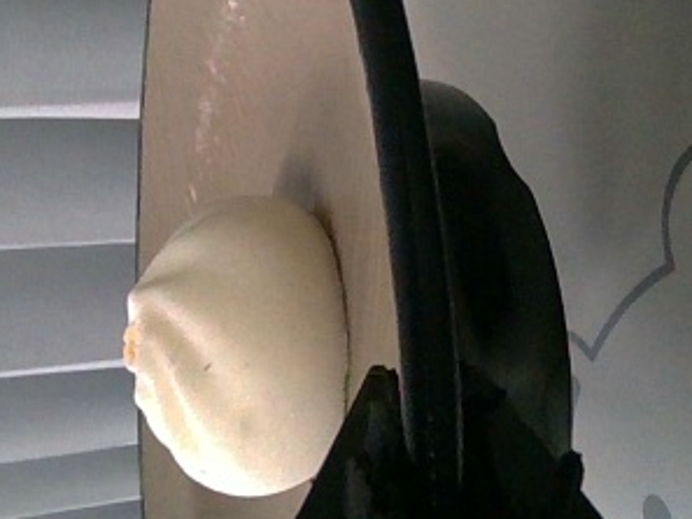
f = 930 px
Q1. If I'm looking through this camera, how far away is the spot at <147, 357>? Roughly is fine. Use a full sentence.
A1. The spot at <147, 357> lies at roughly 7 inches from the camera.

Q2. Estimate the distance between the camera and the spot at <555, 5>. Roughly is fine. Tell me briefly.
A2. The depth of the spot at <555, 5> is 8 inches.

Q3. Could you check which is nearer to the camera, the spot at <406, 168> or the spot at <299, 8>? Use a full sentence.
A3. In the comparison between the spot at <406, 168> and the spot at <299, 8>, the closer to the camera is the spot at <406, 168>.

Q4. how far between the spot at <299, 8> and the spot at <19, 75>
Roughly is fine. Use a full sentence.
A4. The segment joining the spot at <299, 8> and the spot at <19, 75> has a length of 11 inches.

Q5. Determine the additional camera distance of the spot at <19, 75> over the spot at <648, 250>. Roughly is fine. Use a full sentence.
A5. Relative to the spot at <648, 250>, the spot at <19, 75> is further back by 9 inches.

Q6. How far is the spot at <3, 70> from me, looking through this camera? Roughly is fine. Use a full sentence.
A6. The distance from the camera to the spot at <3, 70> is 16 inches.

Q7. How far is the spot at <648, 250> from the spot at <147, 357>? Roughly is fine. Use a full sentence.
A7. The Euclidean distance from the spot at <648, 250> to the spot at <147, 357> measures 4 inches.

